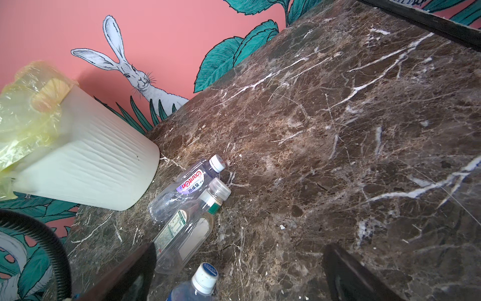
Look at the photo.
Robot gripper question: is the translucent yellow bag seen at [40, 99] more than 20cm from the fingertips in a straight line? Yep.
To come in line with the gripper, should the cream-white ribbed plastic bin seen at [97, 167] be moved right or left in this photo? right
Image question: is the cream-white ribbed plastic bin seen at [97, 167] up or down from the translucent yellow bag seen at [40, 99]? down
